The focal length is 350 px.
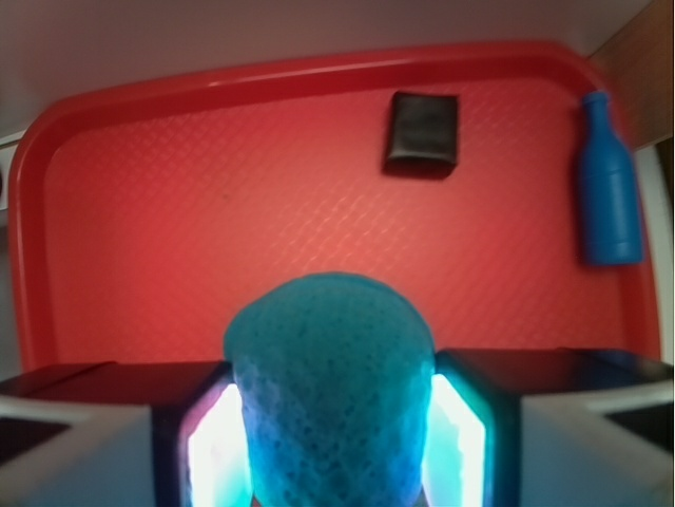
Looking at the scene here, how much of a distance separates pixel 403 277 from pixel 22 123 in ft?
0.937

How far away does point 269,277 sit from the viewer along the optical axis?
0.221 metres

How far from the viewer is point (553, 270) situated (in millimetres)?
224

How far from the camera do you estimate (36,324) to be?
0.686ft

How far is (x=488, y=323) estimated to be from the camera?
0.730ft

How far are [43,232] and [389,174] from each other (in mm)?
231

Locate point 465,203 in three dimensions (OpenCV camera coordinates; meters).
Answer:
(0.095, -0.036, 0.225)

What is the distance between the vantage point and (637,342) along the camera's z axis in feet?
0.706

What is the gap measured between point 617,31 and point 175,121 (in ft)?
0.980

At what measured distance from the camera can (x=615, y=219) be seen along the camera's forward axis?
19.7cm

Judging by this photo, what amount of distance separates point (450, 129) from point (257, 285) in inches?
6.08

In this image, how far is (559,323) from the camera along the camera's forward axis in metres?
0.223

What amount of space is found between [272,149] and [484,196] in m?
0.142

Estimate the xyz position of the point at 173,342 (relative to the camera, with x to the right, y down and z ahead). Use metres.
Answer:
(-0.093, 0.053, 0.218)

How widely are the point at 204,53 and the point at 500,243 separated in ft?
0.725

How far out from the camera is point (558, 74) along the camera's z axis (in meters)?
0.222

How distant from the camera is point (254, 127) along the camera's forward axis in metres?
0.225

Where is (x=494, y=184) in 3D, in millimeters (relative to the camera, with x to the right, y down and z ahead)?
(115, -49, 226)
